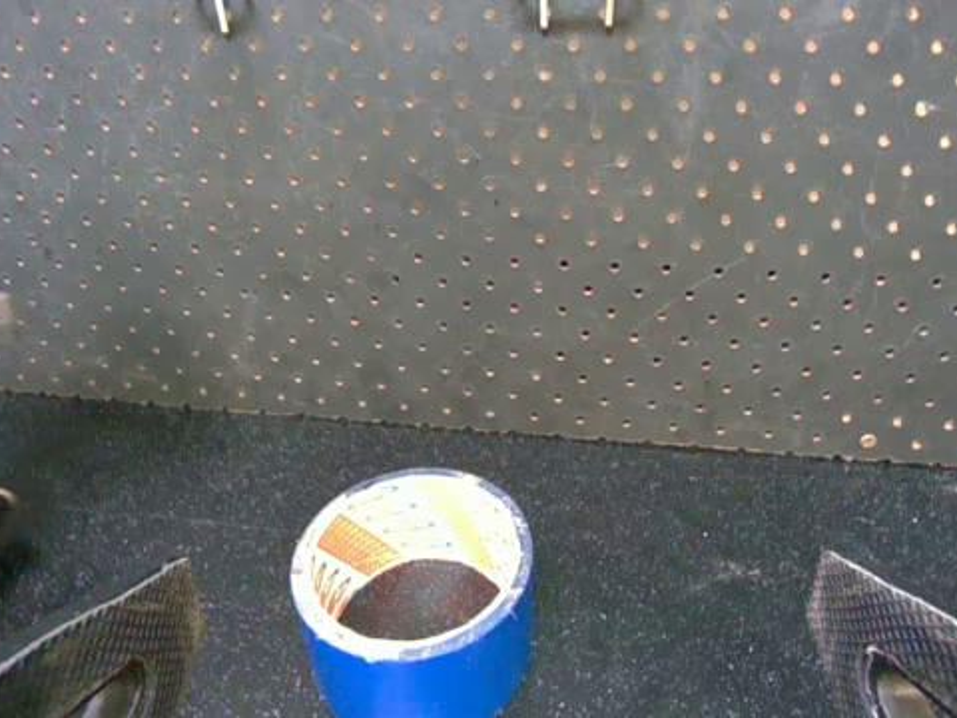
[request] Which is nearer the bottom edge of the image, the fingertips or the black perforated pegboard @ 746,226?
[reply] The fingertips are nearer the bottom of the image than the black perforated pegboard @ 746,226.
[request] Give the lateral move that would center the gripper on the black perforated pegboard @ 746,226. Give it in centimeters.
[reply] Maybe 11.0 centimeters to the right.
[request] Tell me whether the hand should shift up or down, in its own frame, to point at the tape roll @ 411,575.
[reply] You'd move down.
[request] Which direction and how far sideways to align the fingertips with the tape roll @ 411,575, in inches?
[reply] 1.8 inches to the left, more or less.
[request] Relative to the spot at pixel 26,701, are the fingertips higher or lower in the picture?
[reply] The fingertips are higher in the picture.
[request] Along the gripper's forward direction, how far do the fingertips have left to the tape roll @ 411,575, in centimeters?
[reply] Still 14.0 centimeters.
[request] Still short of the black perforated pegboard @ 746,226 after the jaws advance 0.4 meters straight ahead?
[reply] No
